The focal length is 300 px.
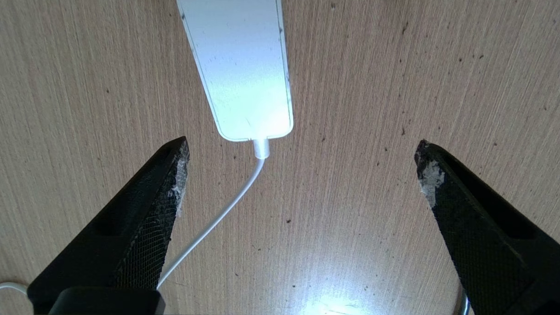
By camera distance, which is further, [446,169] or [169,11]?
[169,11]

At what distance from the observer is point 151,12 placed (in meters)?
0.133

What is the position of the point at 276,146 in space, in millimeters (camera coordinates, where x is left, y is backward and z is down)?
(2, -159, -6)

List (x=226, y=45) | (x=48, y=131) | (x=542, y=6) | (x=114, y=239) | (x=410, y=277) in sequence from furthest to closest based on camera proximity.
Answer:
1. (x=410, y=277)
2. (x=48, y=131)
3. (x=542, y=6)
4. (x=226, y=45)
5. (x=114, y=239)

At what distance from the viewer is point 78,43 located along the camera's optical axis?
0.456ft

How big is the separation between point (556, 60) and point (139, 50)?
19.5 centimetres

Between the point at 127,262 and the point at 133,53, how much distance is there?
0.111 metres

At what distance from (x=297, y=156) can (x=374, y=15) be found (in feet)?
0.249

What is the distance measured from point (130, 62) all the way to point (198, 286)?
0.491ft

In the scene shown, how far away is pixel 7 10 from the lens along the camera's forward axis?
13.4cm

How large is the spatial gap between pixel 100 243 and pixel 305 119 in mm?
109

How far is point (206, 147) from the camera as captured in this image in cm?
15.9

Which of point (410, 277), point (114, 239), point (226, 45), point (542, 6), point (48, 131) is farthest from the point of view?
point (410, 277)

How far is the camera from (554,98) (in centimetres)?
14.5

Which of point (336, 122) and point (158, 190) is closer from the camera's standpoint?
point (158, 190)

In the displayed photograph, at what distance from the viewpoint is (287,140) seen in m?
0.157

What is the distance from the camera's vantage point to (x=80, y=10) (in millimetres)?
133

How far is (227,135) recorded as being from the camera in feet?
0.365

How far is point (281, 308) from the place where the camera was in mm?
211

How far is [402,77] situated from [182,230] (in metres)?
0.151

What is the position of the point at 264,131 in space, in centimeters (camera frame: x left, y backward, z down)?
(0.6, -11.0, -1.0)

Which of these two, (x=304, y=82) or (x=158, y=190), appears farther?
(x=304, y=82)

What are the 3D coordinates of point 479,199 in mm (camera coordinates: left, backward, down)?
(-56, -84, 12)
